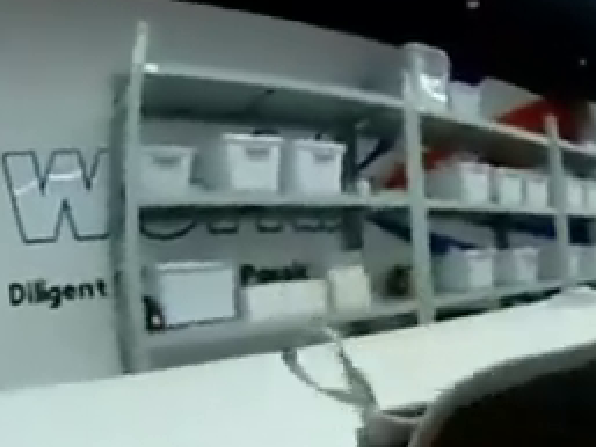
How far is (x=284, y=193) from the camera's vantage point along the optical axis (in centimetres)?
231.5

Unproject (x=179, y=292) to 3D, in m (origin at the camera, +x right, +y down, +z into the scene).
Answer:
(-0.546, 0.299, 2.185)

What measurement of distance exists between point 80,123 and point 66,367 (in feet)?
4.043

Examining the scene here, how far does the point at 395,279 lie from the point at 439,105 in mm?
1156

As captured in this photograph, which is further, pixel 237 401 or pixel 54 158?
pixel 54 158

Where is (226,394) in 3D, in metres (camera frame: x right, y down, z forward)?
(-0.105, 0.225, 0.634)

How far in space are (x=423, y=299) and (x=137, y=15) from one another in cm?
236.9

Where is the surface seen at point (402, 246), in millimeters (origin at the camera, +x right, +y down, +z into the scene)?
(702, 154, 3263)

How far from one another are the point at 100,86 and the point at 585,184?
372.2cm

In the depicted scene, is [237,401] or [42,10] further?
[42,10]

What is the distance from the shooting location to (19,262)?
7.208ft

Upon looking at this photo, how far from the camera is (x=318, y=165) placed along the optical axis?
2.349 m

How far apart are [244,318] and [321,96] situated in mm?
1169

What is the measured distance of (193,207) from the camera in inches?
90.90

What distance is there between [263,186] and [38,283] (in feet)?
4.114

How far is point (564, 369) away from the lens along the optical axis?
0.436 ft

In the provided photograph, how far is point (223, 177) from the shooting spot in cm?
213.5

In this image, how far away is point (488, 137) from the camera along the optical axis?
3.224m

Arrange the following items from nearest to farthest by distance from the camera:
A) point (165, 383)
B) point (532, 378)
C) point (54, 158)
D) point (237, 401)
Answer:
1. point (532, 378)
2. point (237, 401)
3. point (165, 383)
4. point (54, 158)

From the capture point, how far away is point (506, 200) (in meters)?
3.065

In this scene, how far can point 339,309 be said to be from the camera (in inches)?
100.99

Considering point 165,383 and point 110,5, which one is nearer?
point 165,383

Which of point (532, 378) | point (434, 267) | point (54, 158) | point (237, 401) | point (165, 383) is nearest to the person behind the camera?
point (532, 378)
